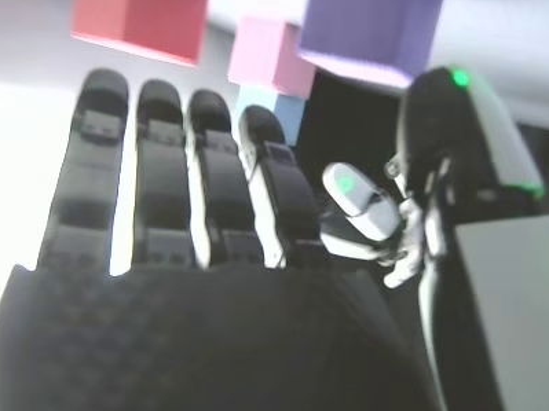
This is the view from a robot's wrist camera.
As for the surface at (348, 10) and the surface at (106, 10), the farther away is the surface at (106, 10).
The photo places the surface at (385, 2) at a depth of 0.174 meters.
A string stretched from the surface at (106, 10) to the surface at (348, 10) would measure 0.151 meters.
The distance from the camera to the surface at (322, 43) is 0.185 meters.
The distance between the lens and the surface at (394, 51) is 0.173 meters.
